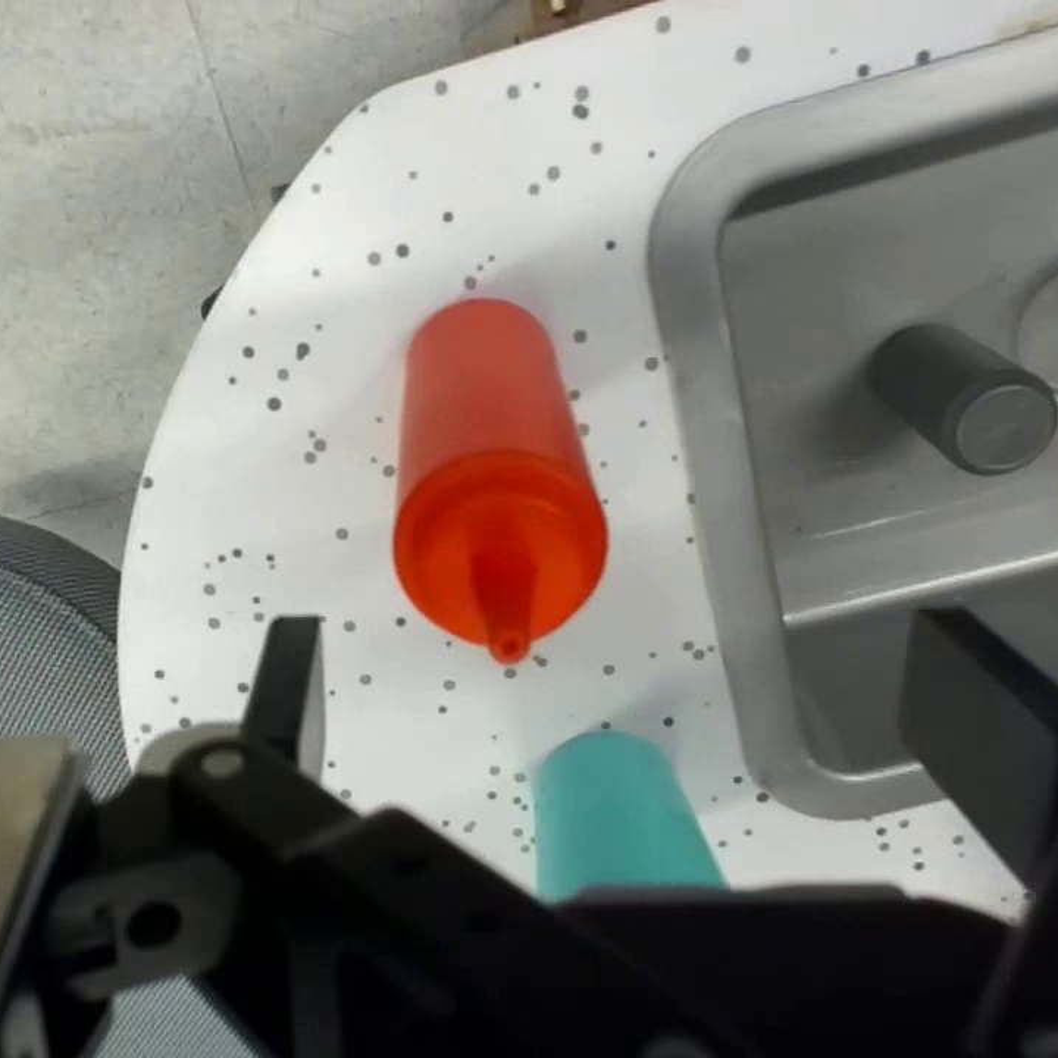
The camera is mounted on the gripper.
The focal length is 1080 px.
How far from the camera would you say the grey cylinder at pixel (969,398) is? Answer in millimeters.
about 260 mm

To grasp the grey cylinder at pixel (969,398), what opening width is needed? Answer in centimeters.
about 2.7 cm

